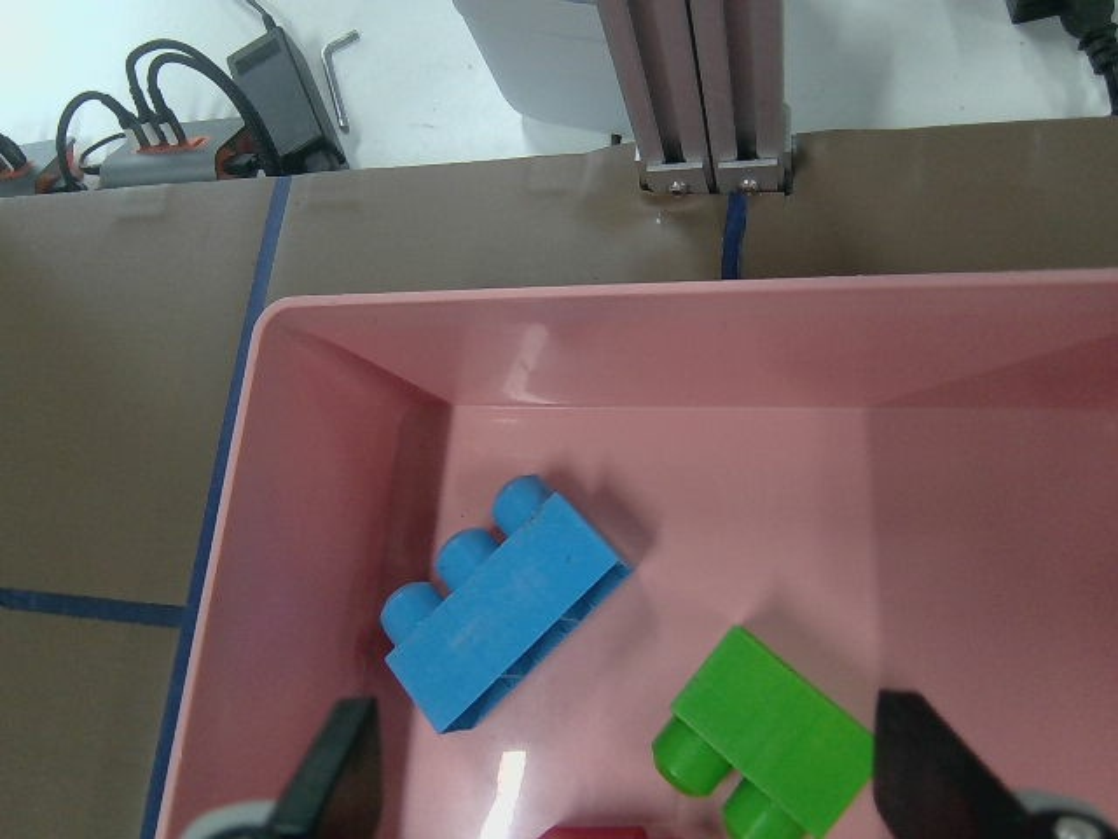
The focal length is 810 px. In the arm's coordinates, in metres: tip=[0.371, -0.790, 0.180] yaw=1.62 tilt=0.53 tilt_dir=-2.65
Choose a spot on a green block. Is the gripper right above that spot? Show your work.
Green block: pixel (769, 734)
Going straight down, the gripper lands at: (696, 717)
Error right in the image ≈ 0.025 m
Error up in the image ≈ -0.006 m
Image right, in the arm's axes = (cos(yaw), sin(yaw)) = (cos(1.62), sin(1.62)) = (-0.049, 0.999)
Image up, in the arm's axes = (-sin(yaw), cos(yaw)) = (-0.999, -0.049)
Move = error right · image right + error up · image up = 0.025 · (-0.049, 0.999) + (-0.006) · (-0.999, -0.049) = (0.005, 0.025) m
Goal = tip + move = (0.371, -0.790) + (0.005, 0.025) = (0.376, -0.765) m
Length of the move = √(0.005² + 0.025²) = 0.025 m
Lined up (within 0.02 m)? 0.025 ≥ 0.02, so no
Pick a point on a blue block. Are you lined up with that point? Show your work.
Blue block: pixel (507, 603)
Going straight down, the gripper lands at: (696, 717)
Error right in the image ≈ -0.068 m
Error up in the image ≈ 0.042 m
Image right, in the arm's axes = (cos(yaw), sin(yaw)) = (cos(1.62), sin(1.62)) = (-0.049, 0.999)
Image up, in the arm's axes = (-sin(yaw), cos(yaw)) = (-0.999, -0.049)
Move = error right · image right + error up · image up = -0.068 · (-0.049, 0.999) + 0.042 · (-0.999, -0.049) = (-0.039, -0.070) m
Goal = tip + move = (0.371, -0.790) + (-0.039, -0.070) = (0.332, -0.860) m
Length of the move = √((-0.039)² + (-0.070)²) = 0.080 m
Lined up (within 0.02 m)? 0.080 ≥ 0.02, so no
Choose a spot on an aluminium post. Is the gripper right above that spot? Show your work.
Aluminium post: pixel (710, 86)
Going straight down, the gripper lands at: (696, 717)
Error right in the image ≈ 0.028 m
Error up in the image ≈ 0.223 m
Image right, in the arm's axes = (cos(yaw), sin(yaw)) = (cos(1.62), sin(1.62)) = (-0.049, 0.999)
Image up, in the arm's axes = (-sin(yaw), cos(yaw)) = (-0.999, -0.049)
Move = error right · image right + error up · image up = 0.028 · (-0.049, 0.999) + 0.223 · (-0.999, -0.049) = (-0.224, 0.017) m
Goal = tip + move = (0.371, -0.790) + (-0.224, 0.017) = (0.147, -0.773) m
Length of the move = √((-0.224)² + 0.017²) = 0.225 m
Lined up (within 0.02 m)? 0.225 ≥ 0.02, so no
